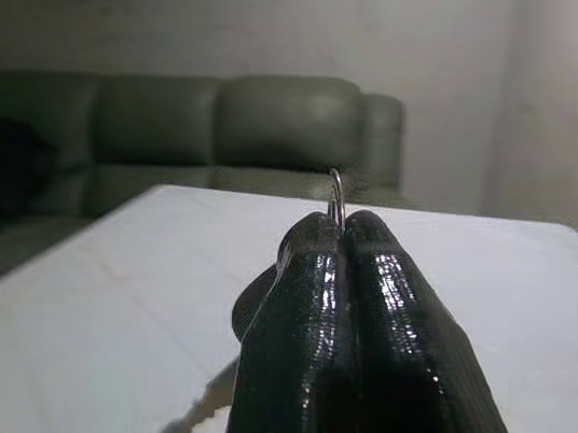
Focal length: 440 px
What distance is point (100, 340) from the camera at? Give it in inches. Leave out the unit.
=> 15.2
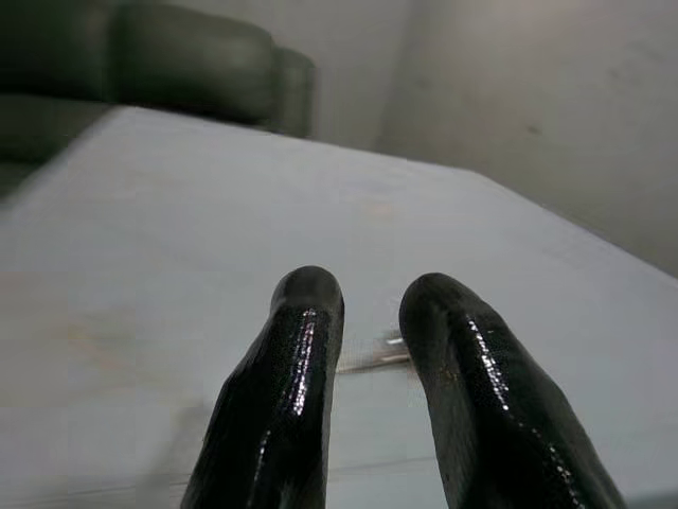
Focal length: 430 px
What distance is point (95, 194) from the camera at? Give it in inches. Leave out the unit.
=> 15.8
